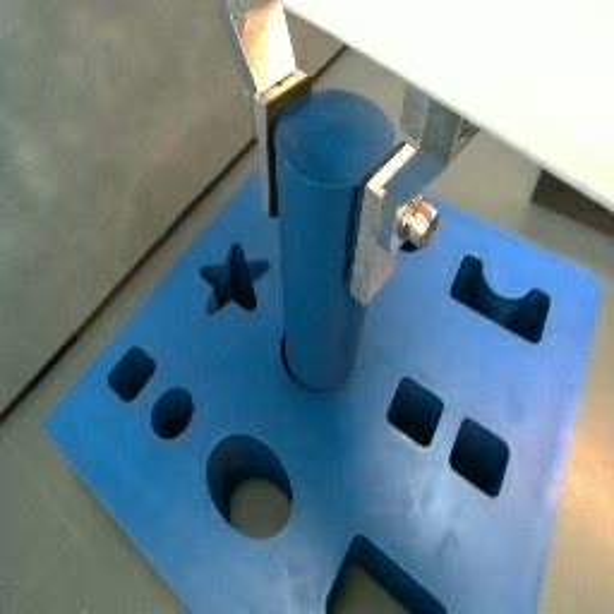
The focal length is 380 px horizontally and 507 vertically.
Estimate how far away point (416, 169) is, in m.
0.111
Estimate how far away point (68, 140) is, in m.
0.300
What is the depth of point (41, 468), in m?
0.239
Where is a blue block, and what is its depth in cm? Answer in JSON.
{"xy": [437, 468], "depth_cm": 17.2}
